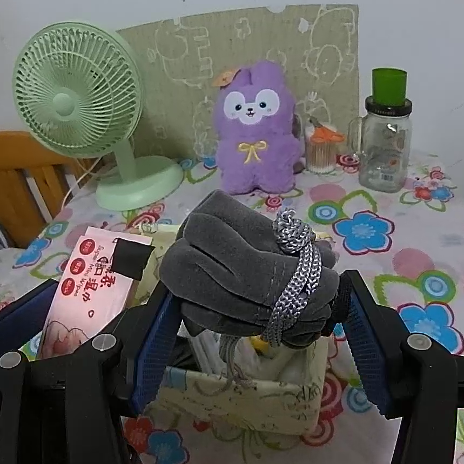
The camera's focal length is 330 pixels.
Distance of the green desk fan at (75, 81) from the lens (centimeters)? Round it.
Approximately 37 cm.
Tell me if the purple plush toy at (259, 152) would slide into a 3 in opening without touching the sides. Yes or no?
No
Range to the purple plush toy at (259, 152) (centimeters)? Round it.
Looks like 50 cm.
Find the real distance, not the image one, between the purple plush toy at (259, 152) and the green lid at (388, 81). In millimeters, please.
218 mm
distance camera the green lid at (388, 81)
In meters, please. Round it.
The depth is 0.42 m.
